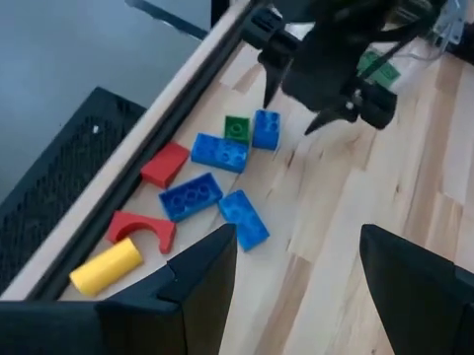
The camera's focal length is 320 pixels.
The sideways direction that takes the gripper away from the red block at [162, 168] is right.
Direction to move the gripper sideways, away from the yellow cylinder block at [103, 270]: right.
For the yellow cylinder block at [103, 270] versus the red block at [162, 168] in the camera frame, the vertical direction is down.
